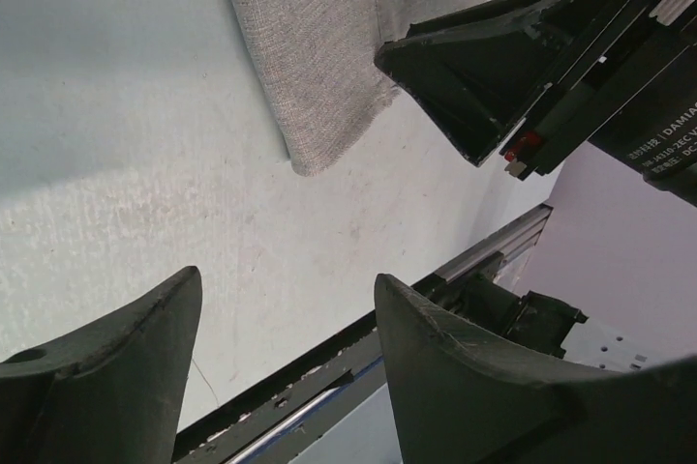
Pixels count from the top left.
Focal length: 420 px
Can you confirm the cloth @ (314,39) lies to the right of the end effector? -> yes
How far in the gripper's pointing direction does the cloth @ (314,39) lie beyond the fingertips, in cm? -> That'd be 11.9cm.
